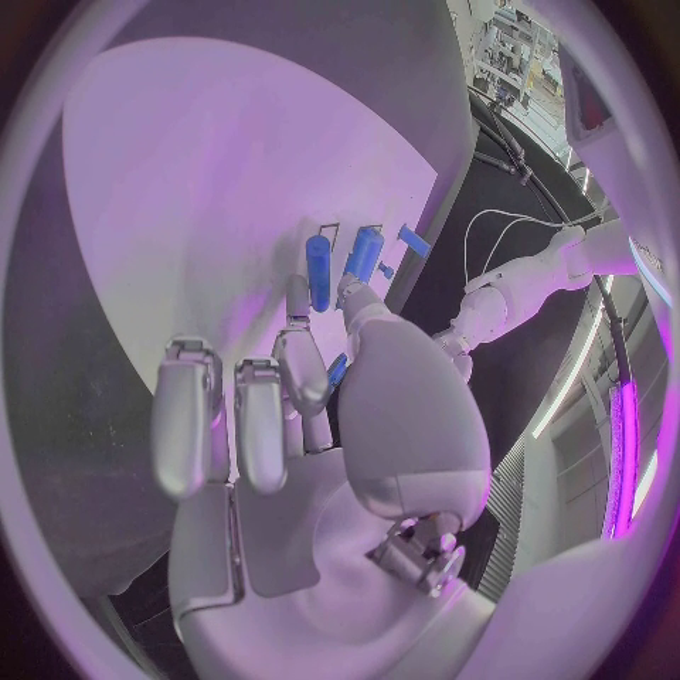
Could you estimate how far the spot at (349, 160) is from the camera? -> approximately 11 cm
How far apart, point to point, are the task board at (213, 186) and the spot at (275, 313)? -> approximately 8 cm
distance from camera to the task board at (213, 186)? -> approximately 6 cm
Please report how much more distance separates the camera from the spot at (378, 199) than from the spot at (275, 313). -> approximately 2 cm
The spot at (378, 199) from the spot at (196, 234), distance? -> approximately 15 cm
how far between the spot at (335, 216) and the spot at (255, 289) -> approximately 7 cm
How far does the spot at (255, 289) lie from the point of view of this shot? -> approximately 11 cm
